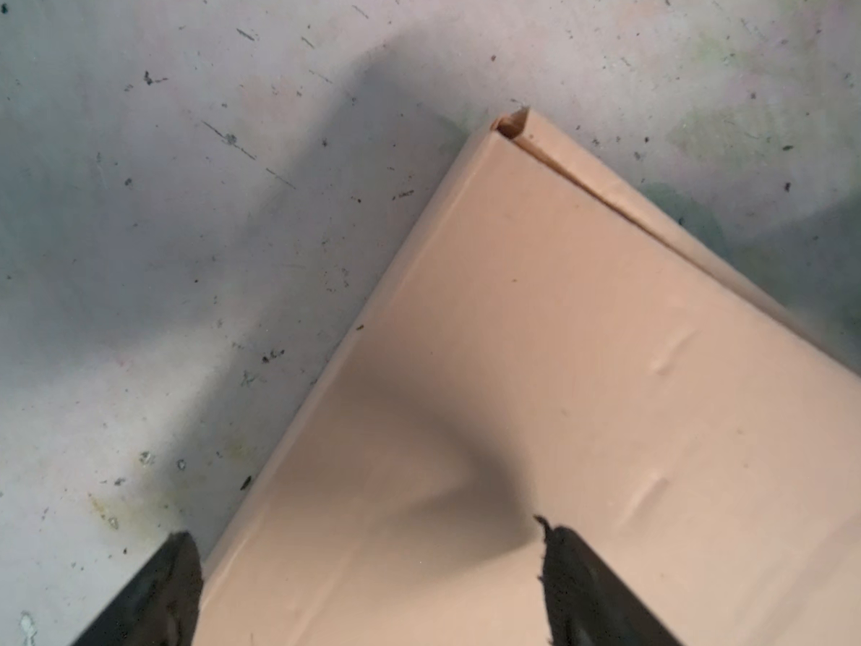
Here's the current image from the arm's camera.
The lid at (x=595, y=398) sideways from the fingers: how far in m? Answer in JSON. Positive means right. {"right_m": 0.046}
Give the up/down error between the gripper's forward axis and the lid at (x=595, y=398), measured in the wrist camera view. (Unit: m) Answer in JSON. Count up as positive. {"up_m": 0.019}
